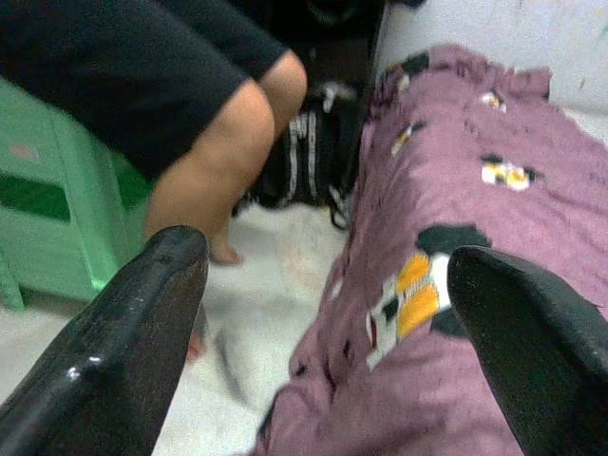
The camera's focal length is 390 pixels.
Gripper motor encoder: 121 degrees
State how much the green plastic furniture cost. I can't tell what the green plastic furniture cost from a photo.
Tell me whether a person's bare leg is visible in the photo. Yes, a person's bare leg is visible on the left side.
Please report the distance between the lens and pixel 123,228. 30.0 in
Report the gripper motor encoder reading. 121 degrees
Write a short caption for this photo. A seated person in dark shorts beside a surface draped with patterned purple fabric.
